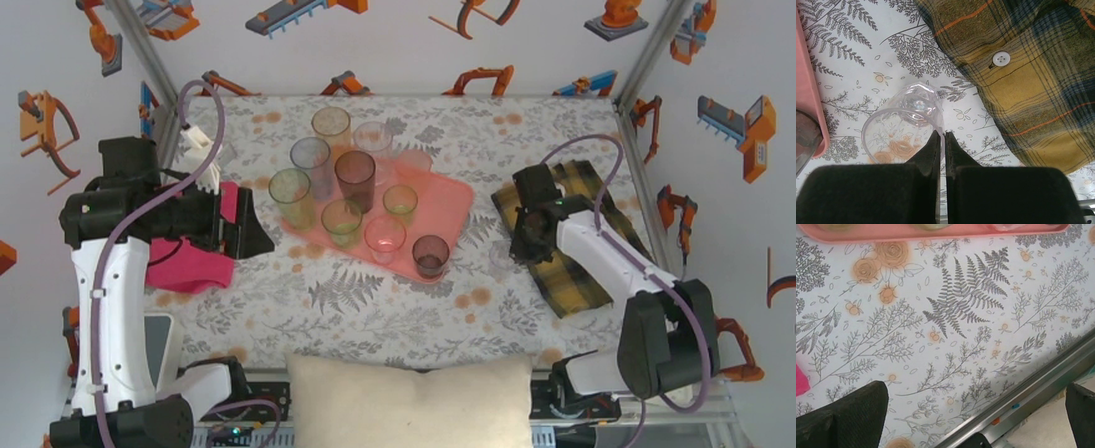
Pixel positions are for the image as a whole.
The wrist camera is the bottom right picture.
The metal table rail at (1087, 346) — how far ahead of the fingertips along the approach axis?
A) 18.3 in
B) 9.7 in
B
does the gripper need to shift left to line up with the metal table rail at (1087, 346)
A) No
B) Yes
A
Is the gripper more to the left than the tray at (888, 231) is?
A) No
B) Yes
A
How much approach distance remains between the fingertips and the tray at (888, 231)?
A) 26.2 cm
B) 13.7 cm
A
